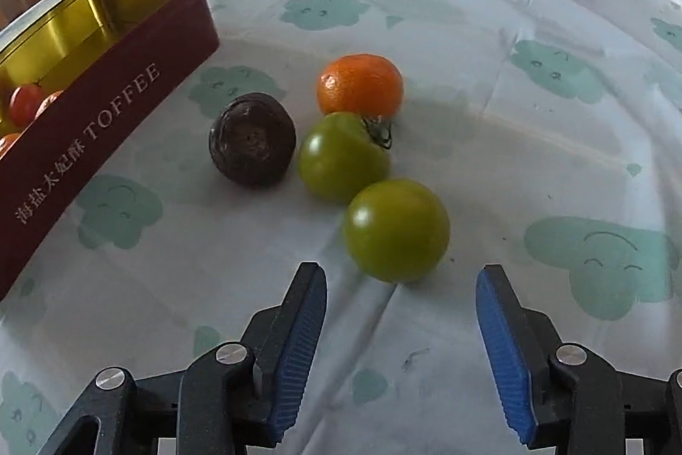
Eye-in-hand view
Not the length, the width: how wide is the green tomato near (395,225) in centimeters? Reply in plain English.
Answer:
That'd be about 3.5 cm.
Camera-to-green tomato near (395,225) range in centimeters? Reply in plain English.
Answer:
13.1 cm.
